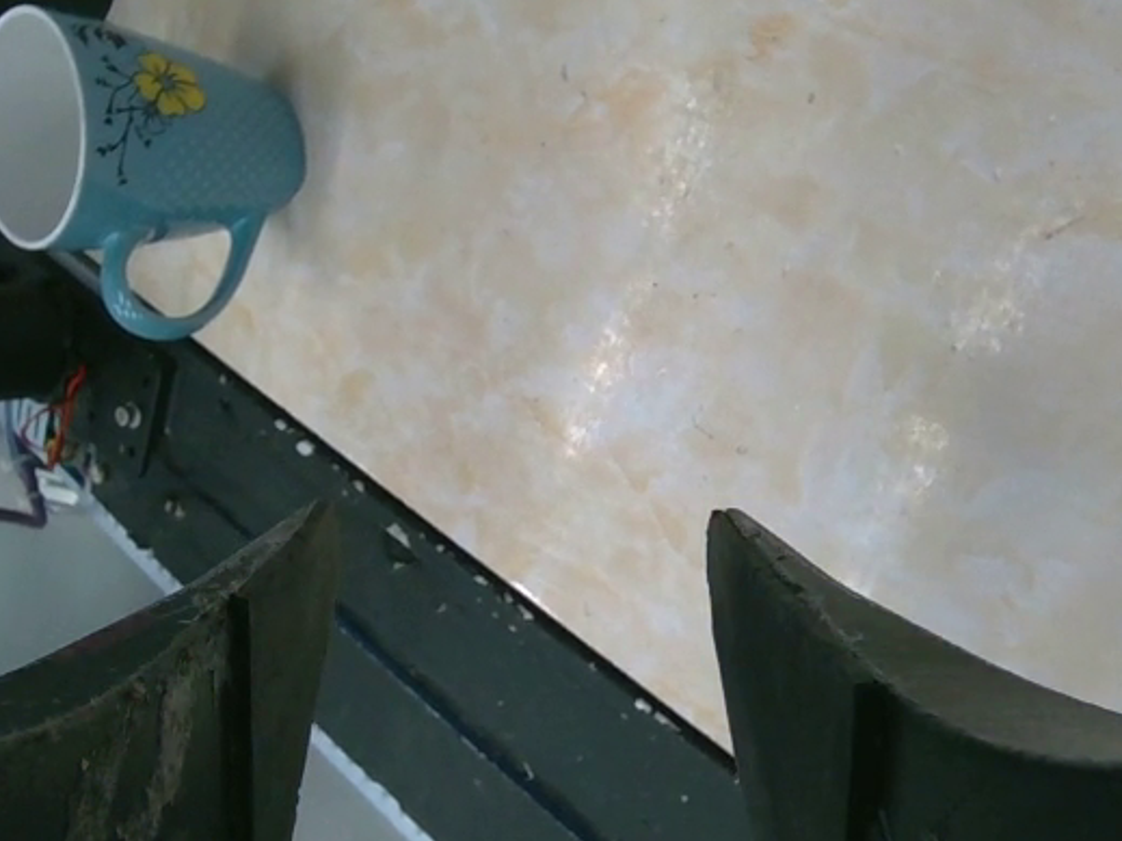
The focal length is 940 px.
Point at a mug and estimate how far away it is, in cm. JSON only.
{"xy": [135, 143], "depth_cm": 31.7}
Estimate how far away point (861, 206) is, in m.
0.263
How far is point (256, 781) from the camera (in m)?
0.106
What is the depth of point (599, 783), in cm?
33.6
